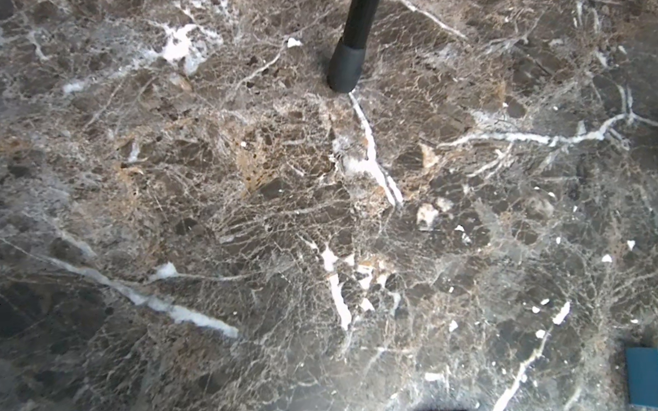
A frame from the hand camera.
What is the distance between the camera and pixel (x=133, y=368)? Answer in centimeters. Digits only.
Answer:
14.4
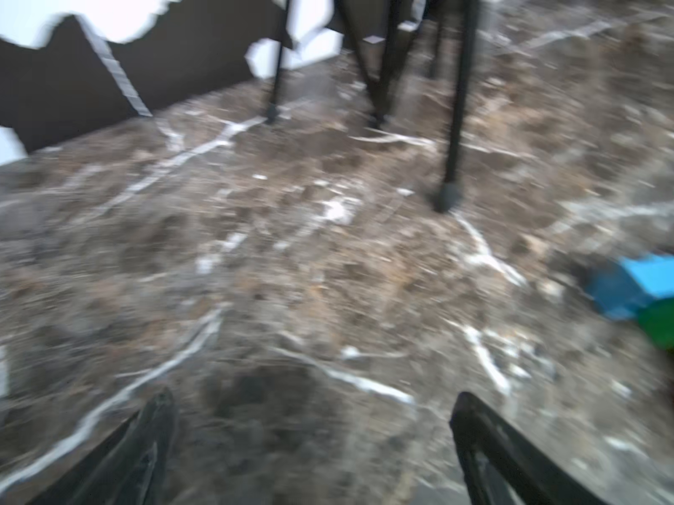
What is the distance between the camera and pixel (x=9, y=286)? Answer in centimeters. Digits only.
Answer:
20.4
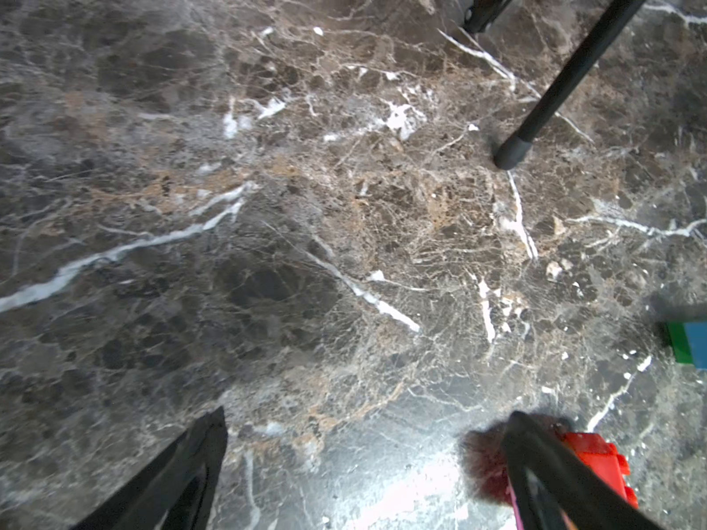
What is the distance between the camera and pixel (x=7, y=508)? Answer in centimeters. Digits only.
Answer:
13.2
